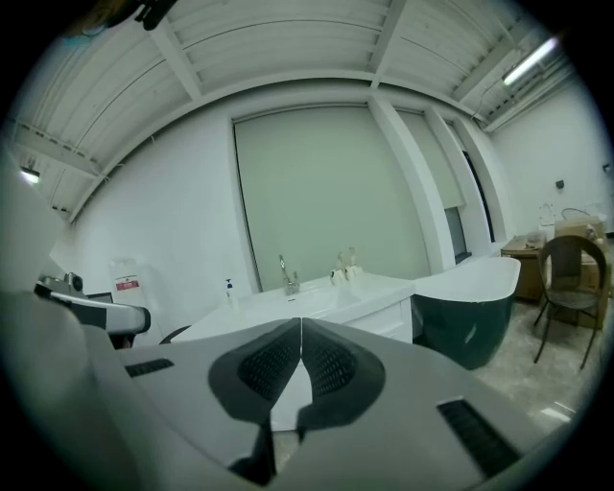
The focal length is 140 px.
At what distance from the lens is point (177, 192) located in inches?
36.45

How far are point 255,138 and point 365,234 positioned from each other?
134.9 centimetres

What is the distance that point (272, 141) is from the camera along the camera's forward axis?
116.9 cm

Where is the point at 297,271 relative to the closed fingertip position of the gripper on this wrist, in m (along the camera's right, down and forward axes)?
(-0.048, 0.143, 0.983)

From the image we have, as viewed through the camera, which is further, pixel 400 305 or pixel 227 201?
pixel 227 201

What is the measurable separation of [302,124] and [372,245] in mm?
1359

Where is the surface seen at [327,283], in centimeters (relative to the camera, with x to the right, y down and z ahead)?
(14.8, 24.5, 92.7)

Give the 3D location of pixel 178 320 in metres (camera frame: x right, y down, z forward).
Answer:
(-1.005, 0.596, 0.859)

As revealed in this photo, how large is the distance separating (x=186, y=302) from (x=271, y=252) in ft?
2.544

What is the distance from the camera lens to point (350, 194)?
1.160 meters

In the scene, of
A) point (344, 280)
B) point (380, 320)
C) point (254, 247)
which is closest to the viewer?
point (380, 320)

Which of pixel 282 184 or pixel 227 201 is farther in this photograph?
pixel 282 184

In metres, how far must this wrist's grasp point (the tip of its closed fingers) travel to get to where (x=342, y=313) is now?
0.416

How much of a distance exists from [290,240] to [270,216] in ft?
0.822

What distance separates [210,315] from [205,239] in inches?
20.39

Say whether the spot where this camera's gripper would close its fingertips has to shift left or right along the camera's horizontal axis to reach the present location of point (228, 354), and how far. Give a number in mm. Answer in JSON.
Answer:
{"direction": "left", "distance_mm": 31}

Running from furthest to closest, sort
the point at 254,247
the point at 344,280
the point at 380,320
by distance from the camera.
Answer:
the point at 254,247
the point at 344,280
the point at 380,320

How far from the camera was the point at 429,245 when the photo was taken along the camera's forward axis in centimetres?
112.3

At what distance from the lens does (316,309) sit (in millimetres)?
782

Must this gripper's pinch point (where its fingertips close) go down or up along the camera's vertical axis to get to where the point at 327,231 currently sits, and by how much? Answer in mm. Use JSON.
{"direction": "up", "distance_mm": 168}

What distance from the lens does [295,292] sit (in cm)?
88.2

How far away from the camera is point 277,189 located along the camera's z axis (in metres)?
1.133

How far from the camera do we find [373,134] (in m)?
1.233

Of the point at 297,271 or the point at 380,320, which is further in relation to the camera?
the point at 297,271

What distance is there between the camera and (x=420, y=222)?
3.826 ft

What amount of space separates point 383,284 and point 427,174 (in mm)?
1242

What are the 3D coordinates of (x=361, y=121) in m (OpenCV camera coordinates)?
(0.617, -1.377, 1.242)
